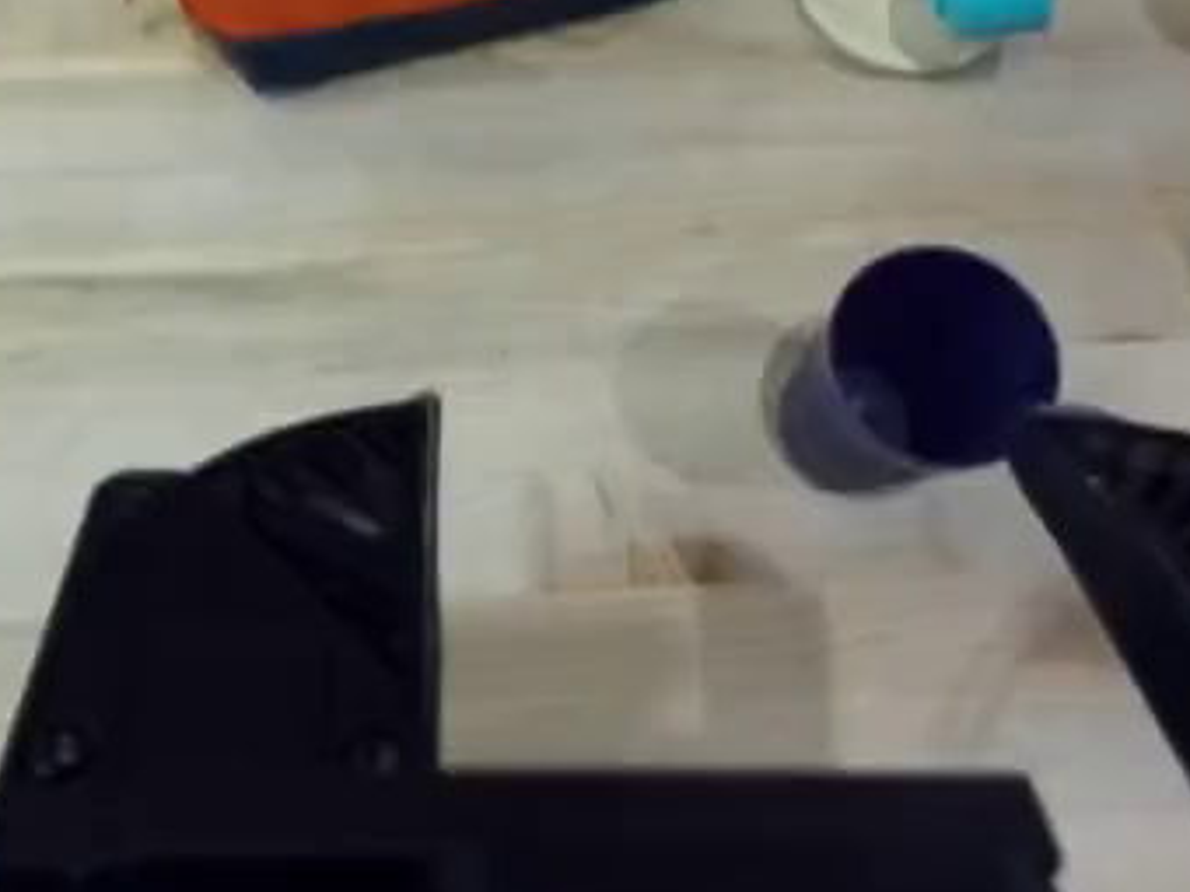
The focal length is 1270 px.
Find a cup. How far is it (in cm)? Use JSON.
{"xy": [925, 372], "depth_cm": 48.0}
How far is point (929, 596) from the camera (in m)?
0.493
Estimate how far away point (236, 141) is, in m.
0.548
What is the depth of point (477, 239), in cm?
53.6
